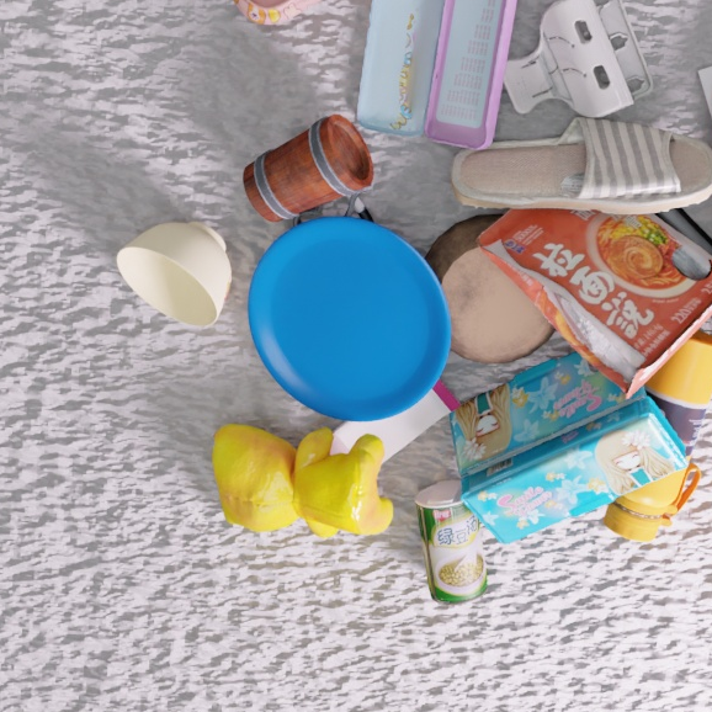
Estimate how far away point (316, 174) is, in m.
1.117
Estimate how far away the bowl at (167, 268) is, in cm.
116.9
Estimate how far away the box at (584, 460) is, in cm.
118.0
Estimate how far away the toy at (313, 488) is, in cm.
120.8
